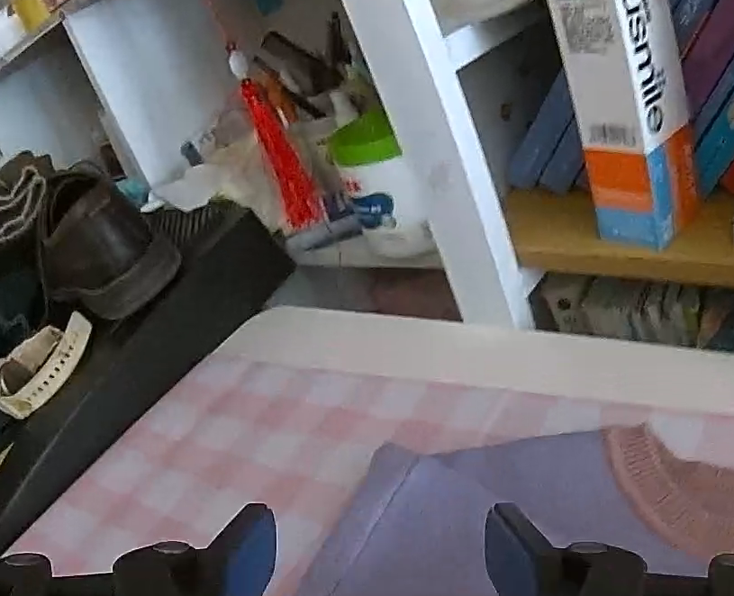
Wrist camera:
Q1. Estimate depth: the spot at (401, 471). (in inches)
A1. about 11.5 inches

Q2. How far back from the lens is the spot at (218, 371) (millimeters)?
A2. about 481 millimeters

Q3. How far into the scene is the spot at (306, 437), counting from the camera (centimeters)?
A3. about 38.0 centimeters

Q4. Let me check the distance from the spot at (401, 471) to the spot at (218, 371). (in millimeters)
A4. about 227 millimeters

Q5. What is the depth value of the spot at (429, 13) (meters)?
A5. about 0.321 meters

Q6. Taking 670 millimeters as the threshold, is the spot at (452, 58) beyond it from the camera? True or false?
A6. false

